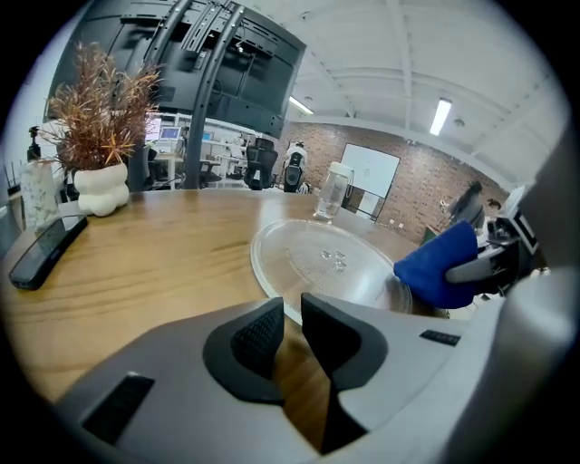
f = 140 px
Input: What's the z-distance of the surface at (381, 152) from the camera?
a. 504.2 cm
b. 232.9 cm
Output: b. 232.9 cm
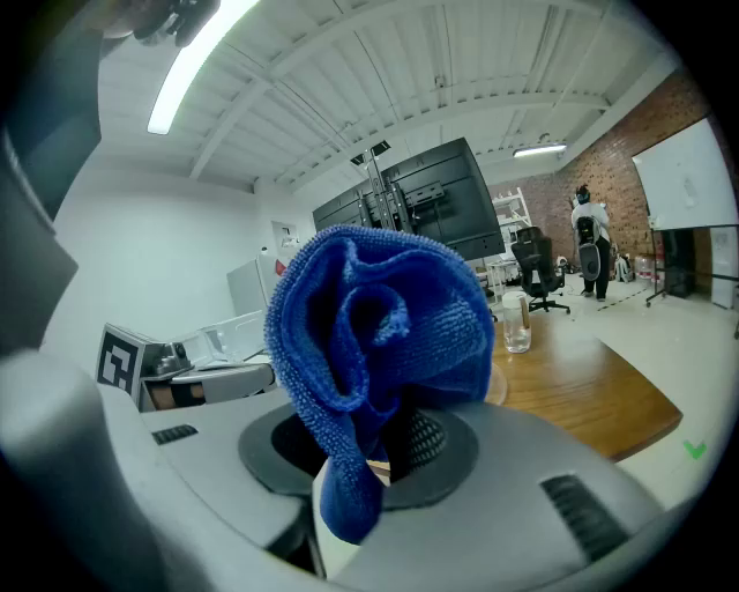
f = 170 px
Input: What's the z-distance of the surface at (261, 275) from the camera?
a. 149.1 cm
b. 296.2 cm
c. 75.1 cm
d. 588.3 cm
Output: a. 149.1 cm
